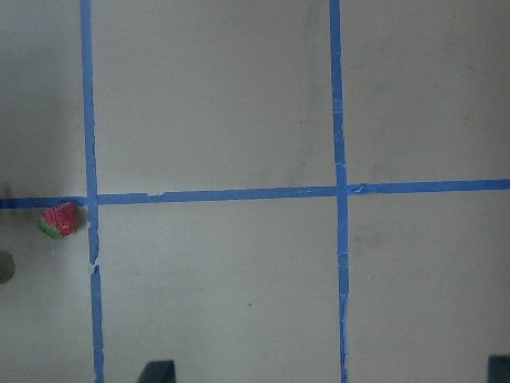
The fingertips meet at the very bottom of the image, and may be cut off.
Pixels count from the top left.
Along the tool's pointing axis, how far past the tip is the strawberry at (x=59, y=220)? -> 31.0 centimetres
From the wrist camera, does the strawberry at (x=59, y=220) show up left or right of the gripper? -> left
